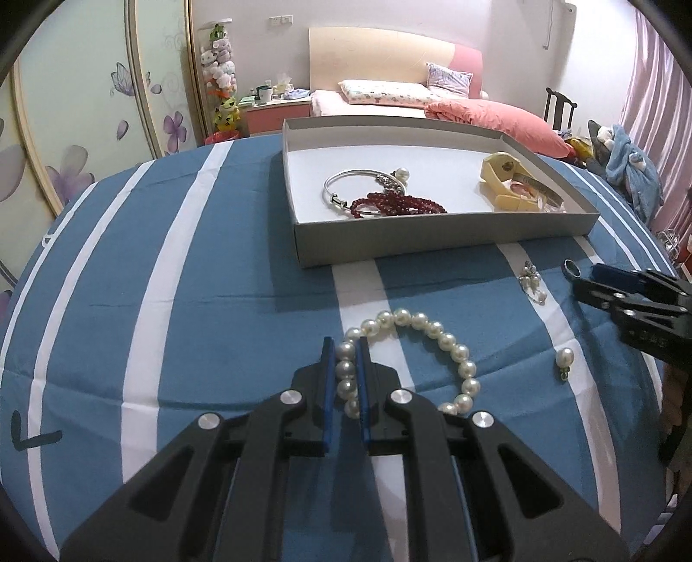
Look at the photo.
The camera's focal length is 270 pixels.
pixel <225, 81> depth from viewpoint ... 127.7 centimetres
depth at pixel <333, 291> ... 15.0 centimetres
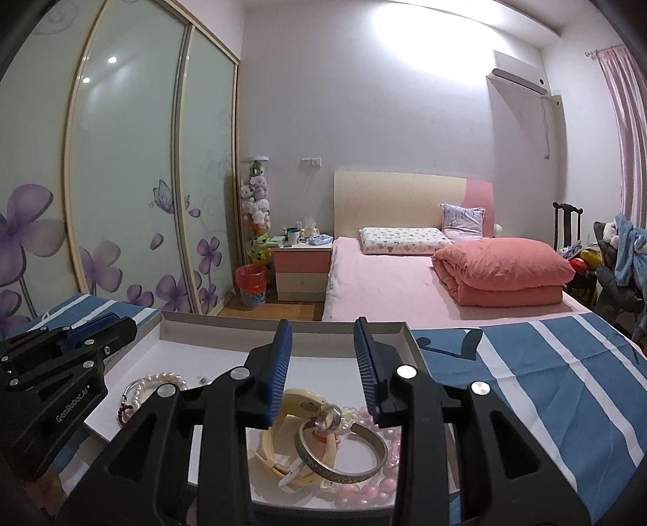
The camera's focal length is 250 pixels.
pixel <367, 58> depth from viewpoint ... 164.8 centimetres
depth at pixel <413, 111> ... 176.3 centimetres
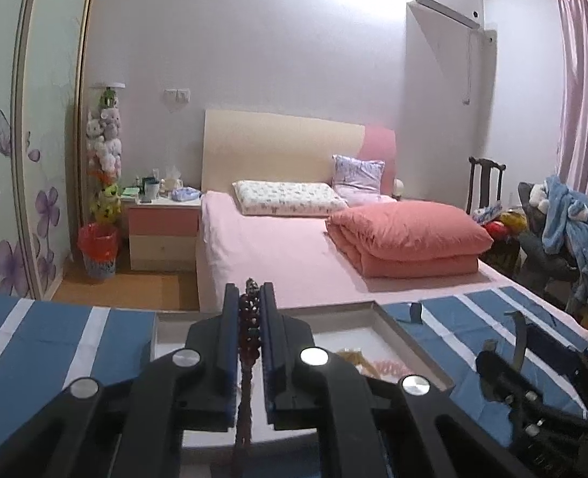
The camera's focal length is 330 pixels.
pixel <66, 223> depth from viewpoint ... 170.8 centimetres
depth at pixel <254, 63> ... 198.4 centimetres
